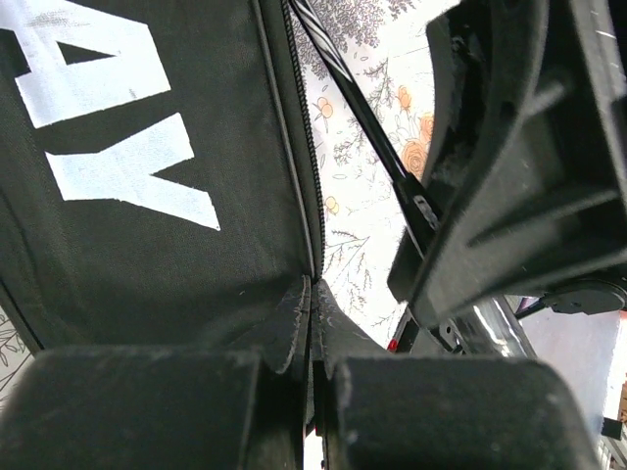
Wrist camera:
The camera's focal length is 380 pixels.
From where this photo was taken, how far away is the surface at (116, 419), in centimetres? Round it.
3 cm

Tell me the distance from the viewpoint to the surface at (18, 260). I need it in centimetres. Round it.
15 cm

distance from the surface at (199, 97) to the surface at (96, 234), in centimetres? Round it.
7 cm

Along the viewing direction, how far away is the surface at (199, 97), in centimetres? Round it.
17 cm

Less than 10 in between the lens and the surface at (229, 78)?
yes

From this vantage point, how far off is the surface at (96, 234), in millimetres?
162 mm

